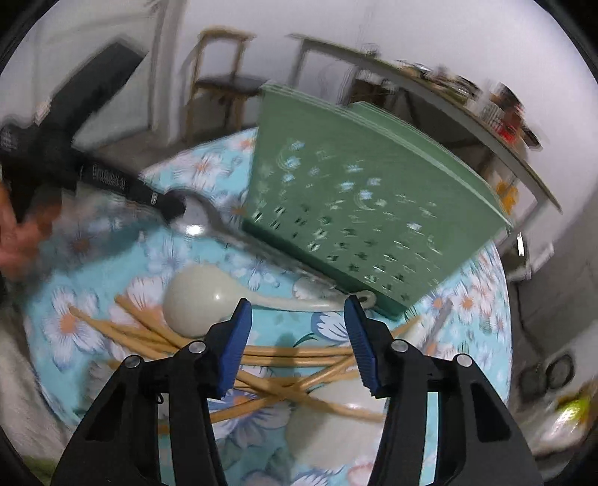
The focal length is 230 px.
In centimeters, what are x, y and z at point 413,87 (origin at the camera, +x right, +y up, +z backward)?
(38.6, 52.4, -54.7)

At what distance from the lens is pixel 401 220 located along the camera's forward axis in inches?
5.74

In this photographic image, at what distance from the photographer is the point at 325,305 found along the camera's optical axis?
190mm

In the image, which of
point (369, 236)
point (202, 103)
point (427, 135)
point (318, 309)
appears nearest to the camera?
point (369, 236)

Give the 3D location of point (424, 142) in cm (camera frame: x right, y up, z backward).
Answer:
(10.3, 8.4, -15.1)

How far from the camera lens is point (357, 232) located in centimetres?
16.9

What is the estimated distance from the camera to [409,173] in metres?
0.123

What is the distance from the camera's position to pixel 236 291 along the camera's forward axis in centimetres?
14.9

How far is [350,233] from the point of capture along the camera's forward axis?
172 mm

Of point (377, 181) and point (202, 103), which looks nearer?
point (377, 181)

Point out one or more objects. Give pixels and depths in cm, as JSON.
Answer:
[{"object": "holder", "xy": [359, 209], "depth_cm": 15.6}, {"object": "cream ladle", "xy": [194, 307], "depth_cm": 13.6}]

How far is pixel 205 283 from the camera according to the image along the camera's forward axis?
143mm

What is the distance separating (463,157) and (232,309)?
1.787m

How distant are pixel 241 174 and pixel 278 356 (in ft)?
0.697

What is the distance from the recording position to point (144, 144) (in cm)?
105.4

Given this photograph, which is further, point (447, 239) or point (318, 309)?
point (318, 309)

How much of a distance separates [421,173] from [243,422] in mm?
192

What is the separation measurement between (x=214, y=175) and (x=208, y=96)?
4.140 ft
